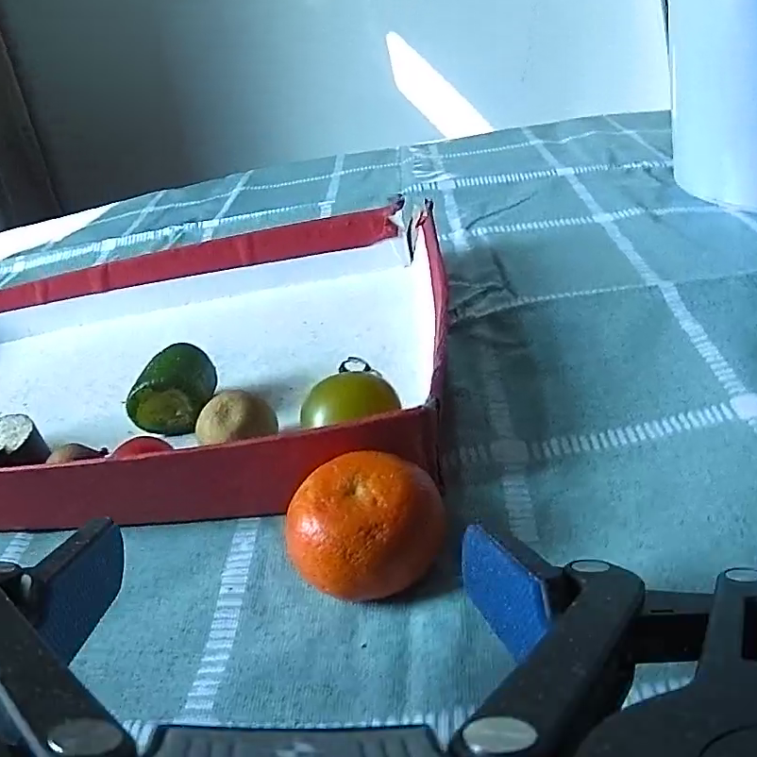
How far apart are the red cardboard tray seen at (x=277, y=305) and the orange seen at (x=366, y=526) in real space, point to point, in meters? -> 0.20
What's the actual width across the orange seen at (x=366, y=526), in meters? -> 0.04
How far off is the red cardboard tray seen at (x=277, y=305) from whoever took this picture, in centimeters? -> 36
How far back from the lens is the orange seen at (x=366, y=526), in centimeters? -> 17
